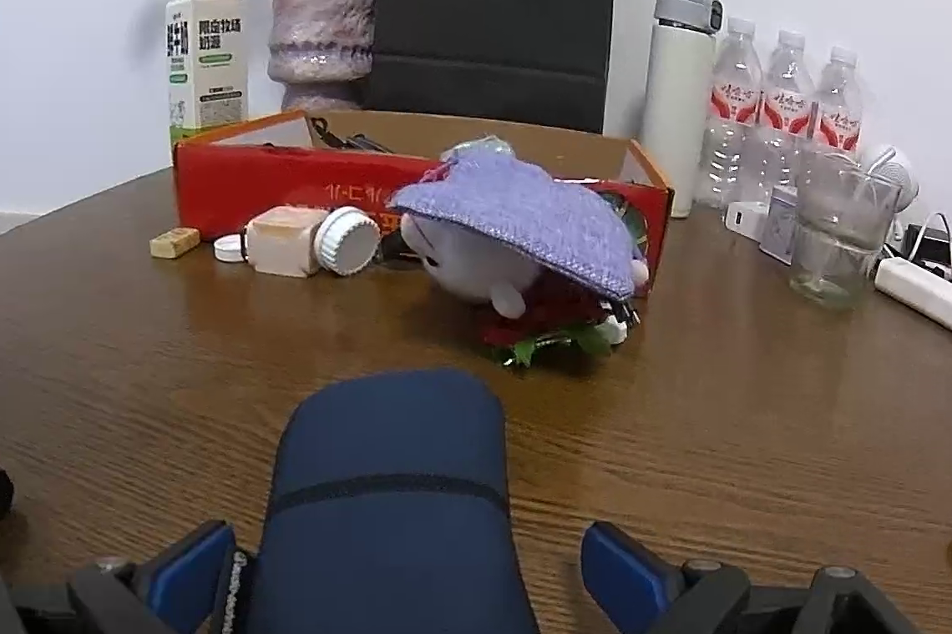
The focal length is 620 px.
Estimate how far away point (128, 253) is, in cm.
39.8
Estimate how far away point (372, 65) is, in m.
0.611
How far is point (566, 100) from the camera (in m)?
0.561
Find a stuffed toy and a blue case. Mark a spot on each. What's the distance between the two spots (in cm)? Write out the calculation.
Stuffed toy: pixel (476, 274), depth: about 25.4 cm
Blue case: pixel (388, 515), depth: about 14.4 cm
Offset in the image plane: about 8.2 cm
Depth offset = 25.4 - 14.4 = 11.0 cm
Distance = sqrt(offset in the image plane^2 + depth offset^2) = sqrt(8.2^2 + 11.0^2) = 13.7 cm
